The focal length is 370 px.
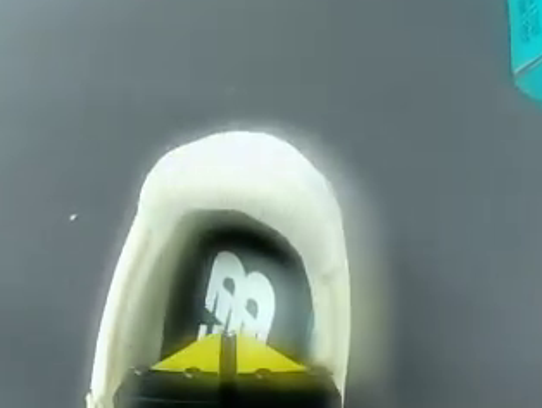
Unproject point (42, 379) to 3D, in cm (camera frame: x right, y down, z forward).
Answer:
(-13.1, 10.5, 16.5)

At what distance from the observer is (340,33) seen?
0.661ft

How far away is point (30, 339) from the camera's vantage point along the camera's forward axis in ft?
0.551

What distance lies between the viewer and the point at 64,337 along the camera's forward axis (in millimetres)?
170

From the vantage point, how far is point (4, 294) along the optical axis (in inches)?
6.69

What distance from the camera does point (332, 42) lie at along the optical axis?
20.0cm

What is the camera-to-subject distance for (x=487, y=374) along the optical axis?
0.182 metres

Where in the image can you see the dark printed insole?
(249, 284)

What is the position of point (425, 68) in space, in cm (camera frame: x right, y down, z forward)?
(9.8, -8.3, 20.3)

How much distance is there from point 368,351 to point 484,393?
9.5 centimetres

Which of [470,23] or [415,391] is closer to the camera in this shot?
[415,391]

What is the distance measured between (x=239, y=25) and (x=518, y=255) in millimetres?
225

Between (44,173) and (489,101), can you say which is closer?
(44,173)

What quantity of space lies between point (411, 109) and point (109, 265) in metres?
0.190

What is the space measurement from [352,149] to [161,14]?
0.463ft

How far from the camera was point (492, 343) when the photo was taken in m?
0.185

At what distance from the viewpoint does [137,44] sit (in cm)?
19.3
